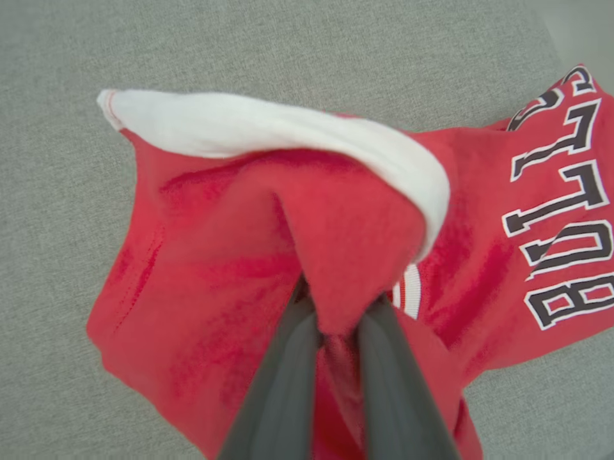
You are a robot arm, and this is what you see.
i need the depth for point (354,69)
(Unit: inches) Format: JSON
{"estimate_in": 8.3}
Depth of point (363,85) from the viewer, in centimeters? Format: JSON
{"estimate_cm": 20.8}
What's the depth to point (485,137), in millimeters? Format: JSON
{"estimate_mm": 175}
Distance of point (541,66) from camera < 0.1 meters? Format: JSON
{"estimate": false}
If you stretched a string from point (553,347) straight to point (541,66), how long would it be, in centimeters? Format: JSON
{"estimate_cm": 19.3}
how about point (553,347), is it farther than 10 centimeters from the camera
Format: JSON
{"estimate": true}
